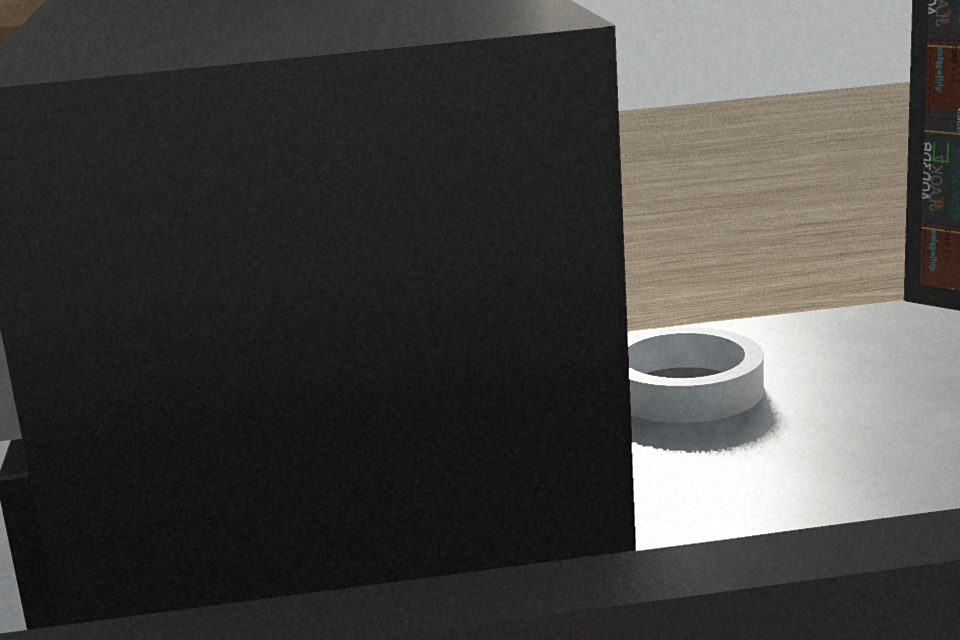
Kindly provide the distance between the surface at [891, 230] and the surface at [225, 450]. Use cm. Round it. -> ~364cm
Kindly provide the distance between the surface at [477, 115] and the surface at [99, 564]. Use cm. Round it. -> ~16cm
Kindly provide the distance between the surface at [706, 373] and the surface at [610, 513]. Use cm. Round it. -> ~53cm
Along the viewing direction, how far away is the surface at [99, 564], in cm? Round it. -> Its depth is about 40cm.
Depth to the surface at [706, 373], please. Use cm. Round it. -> 94cm.
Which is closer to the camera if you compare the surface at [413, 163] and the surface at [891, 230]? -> The surface at [413, 163] is closest.
